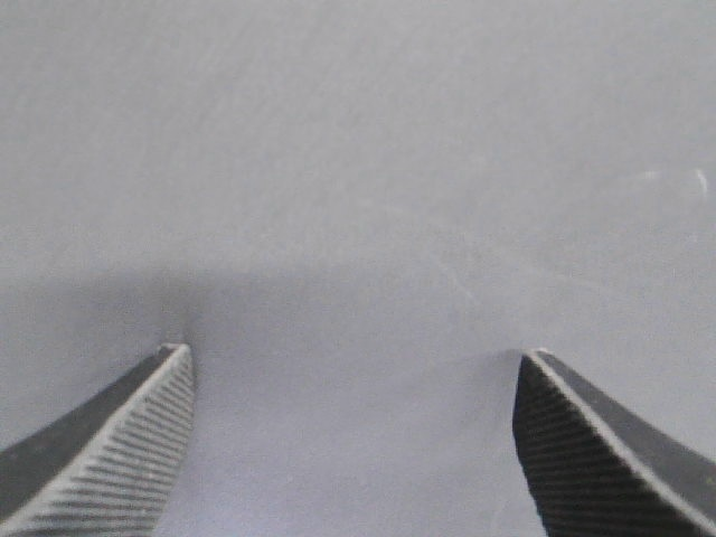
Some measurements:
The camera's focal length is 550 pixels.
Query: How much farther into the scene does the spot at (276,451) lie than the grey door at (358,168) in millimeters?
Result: 25 millimetres
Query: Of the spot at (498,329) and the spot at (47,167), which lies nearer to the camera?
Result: the spot at (47,167)
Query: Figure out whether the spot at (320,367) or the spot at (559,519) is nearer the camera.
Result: the spot at (559,519)
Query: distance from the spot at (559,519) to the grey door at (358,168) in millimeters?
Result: 73 millimetres
